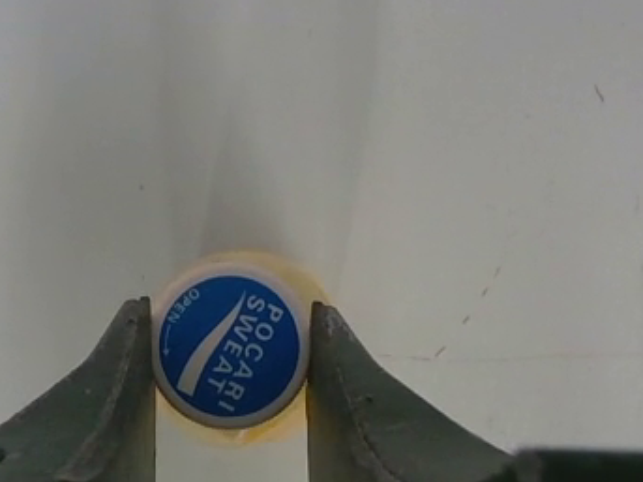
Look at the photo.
Q: Depth reading at the surface at <270, 180>?
(a) 701 millimetres
(b) 181 millimetres
(c) 356 millimetres
(d) 1378 millimetres
A: c
Q: What is the depth value of the surface at <439, 263>?
(a) 351 millimetres
(b) 626 millimetres
A: a
Q: Depth to the surface at <565, 203>, please.
(a) 356 millimetres
(b) 532 millimetres
A: a
Q: 600 millimetres: is the surface at <10, 169> farther than that from the camera?
(a) Yes
(b) No
A: b
Q: I want to know how far the surface at <439, 263> is from the surface at <227, 160>.
(a) 113 millimetres
(b) 74 millimetres
A: a
Q: Please report the distance between the lens and the surface at <473, 325>.
(a) 347 millimetres
(b) 172 millimetres
A: a
Q: What is the depth value of the surface at <227, 160>?
(a) 2611 millimetres
(b) 357 millimetres
(c) 694 millimetres
(d) 1346 millimetres
A: b
